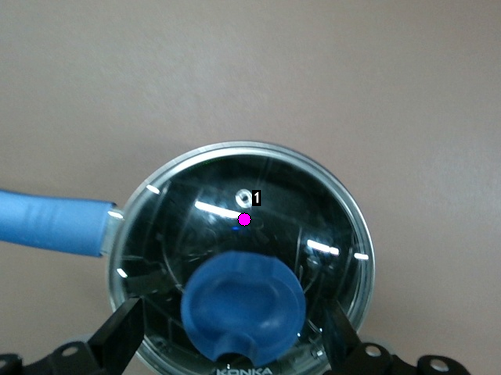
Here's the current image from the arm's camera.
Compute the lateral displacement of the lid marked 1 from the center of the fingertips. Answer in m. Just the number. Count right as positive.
+0.005
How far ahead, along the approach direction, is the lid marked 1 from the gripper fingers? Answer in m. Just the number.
0.022
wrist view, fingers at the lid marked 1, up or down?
up
